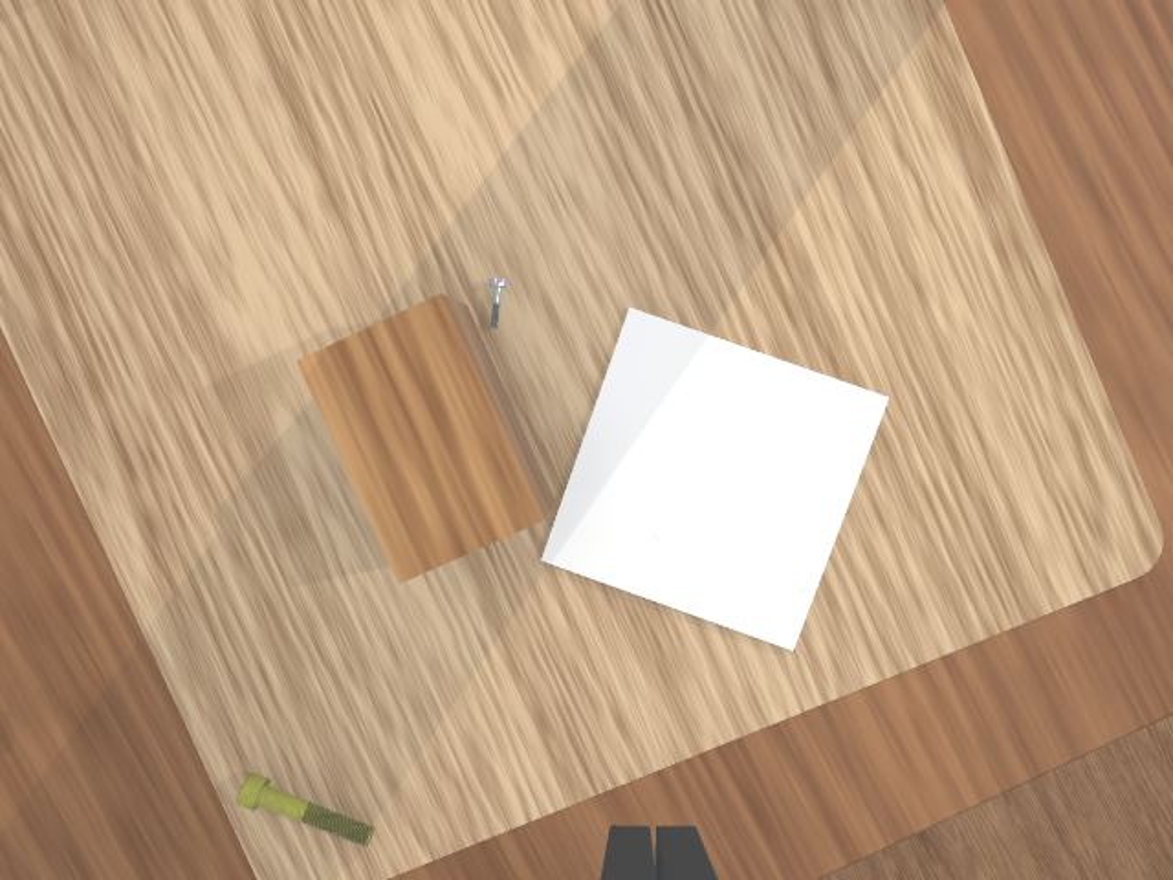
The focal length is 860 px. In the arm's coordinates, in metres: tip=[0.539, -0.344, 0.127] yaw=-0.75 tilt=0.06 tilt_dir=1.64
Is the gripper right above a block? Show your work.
Block: pixel (427, 435)
Going straight down, the gripper lands at: (642, 585)
Gap right in the picture: about -0.071 m
Gap up in the picture: about 0.058 m
Picture right, in the arm's axes = (cos(yaw), sin(yaw)) = (cos(-0.75), sin(-0.75)) = (0.732, -0.682)
Picture up, in the arm's axes = (-sin(yaw), cos(yaw)) = (0.682, 0.732)
Move = gap right * picture right + gap up * picture up = -0.071 * (0.732, -0.682) + 0.058 * (0.682, 0.732) = (-0.012, 0.091) m
Goal = tip + move = (0.539, -0.344) + (-0.012, 0.091) = (0.527, -0.253) m
Distance to move = sqrt((-0.012)^2 + 0.091^2) = 0.092 m
Lined up (within 0.02 m)? 0.092 >= 0.02, so no
